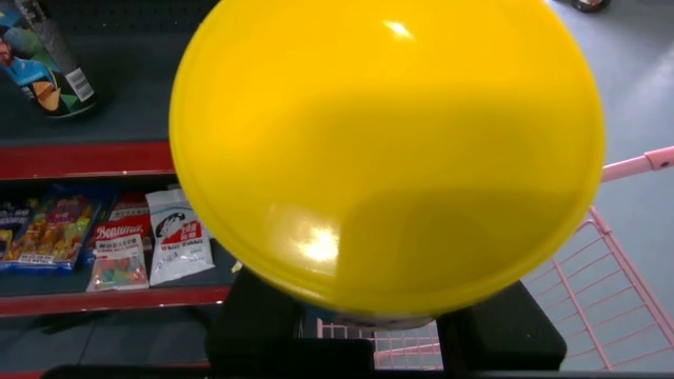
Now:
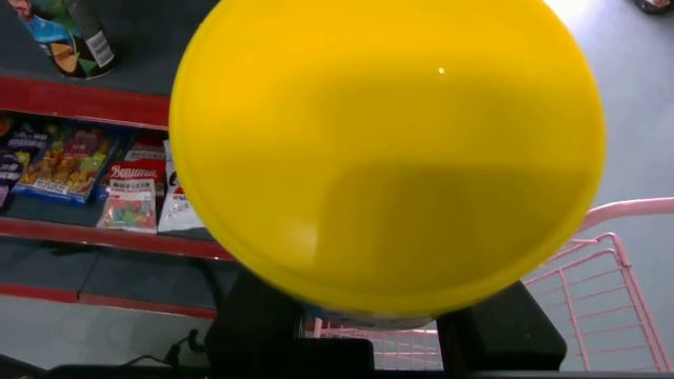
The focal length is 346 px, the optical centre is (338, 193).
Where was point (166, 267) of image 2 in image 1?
[165, 325]
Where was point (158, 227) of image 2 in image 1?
[150, 282]
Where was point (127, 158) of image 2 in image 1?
[112, 218]
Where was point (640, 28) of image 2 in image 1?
[581, 26]
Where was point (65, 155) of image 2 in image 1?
[49, 225]
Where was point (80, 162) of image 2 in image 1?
[64, 230]
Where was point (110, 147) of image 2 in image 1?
[93, 211]
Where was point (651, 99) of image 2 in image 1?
[606, 86]
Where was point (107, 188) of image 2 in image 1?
[94, 251]
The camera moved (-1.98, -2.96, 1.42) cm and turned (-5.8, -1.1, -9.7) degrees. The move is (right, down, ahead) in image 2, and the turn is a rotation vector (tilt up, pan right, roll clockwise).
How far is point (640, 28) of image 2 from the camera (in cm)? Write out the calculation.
Same point in image 1: (581, 26)
Lens distortion: small
Corrected for the turn = (581, 26) rotated by (5.8, 1.1, 9.7) degrees = (633, 26)
Parallax in x = 633 − 640 = -7 px, too small to triangulate
Estimated depth ≈ 233.8 cm
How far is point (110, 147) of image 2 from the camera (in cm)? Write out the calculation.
Same point in image 1: (93, 211)
Lens distortion: small
Corrected for the turn = (93, 211) rotated by (5.8, 1.1, 9.7) degrees = (105, 135)
Parallax in y = 135 − 147 = -12 px
Pixels from centre = 135 − 193 = -58 px
Depth = (focal length × move down − pixels from centre × move ahead) / parallax = (346 × (-2.96) − (-58) × 1.42) / (-12) = (-1024.16 − (-82.36)) / (-12) = -941.8 / (-12) = 78.5 cm
